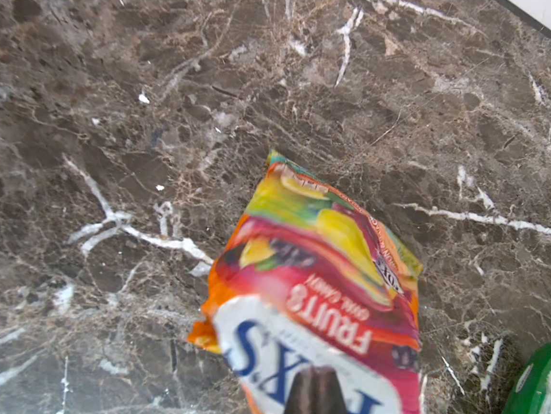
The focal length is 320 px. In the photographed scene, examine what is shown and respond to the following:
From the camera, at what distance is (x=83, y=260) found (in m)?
0.205

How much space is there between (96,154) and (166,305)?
0.097 meters

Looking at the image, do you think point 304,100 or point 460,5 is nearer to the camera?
point 304,100

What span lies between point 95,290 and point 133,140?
8.8 centimetres

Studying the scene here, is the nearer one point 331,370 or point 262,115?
point 331,370

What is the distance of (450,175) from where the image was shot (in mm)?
249

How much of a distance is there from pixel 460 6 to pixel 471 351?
28.3 cm

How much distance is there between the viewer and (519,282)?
24.3cm

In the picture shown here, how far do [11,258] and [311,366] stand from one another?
186mm

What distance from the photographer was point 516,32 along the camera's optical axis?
0.932ft

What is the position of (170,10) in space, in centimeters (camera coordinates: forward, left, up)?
(23.6, 7.2, 12.9)

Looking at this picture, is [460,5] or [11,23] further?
[460,5]

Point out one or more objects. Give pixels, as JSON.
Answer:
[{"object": "orange packet", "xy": [318, 286]}]

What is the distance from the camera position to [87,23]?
227 millimetres

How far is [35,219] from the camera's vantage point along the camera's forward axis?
8.08 inches

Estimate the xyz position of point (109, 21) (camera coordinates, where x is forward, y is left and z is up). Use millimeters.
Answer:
(229, 108, 116)

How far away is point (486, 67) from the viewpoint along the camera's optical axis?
27.2 centimetres

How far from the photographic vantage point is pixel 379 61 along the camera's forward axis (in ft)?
0.839
